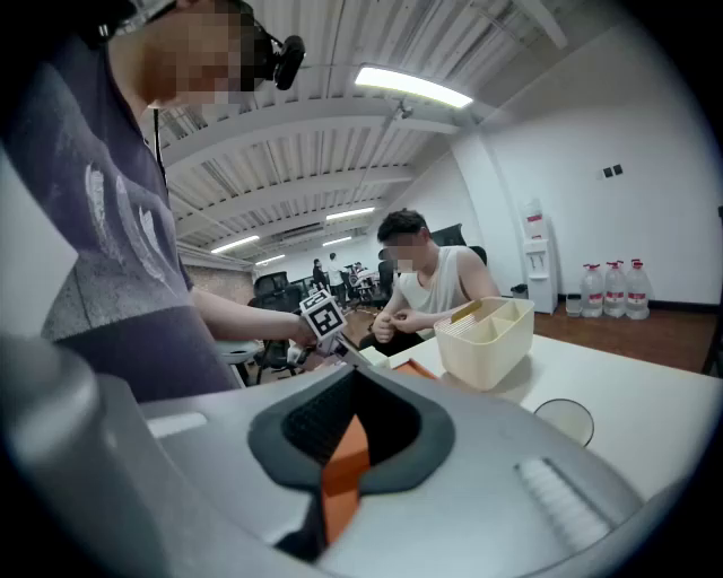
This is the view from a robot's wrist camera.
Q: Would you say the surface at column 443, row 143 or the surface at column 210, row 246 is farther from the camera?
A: surface at column 210, row 246
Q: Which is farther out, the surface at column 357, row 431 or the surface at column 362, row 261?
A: surface at column 362, row 261
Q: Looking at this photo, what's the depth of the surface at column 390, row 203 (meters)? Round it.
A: 4.3
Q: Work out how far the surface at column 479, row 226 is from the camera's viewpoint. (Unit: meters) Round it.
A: 2.2
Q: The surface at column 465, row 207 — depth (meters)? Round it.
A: 2.4
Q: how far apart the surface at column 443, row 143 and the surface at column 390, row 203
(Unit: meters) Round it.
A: 2.2
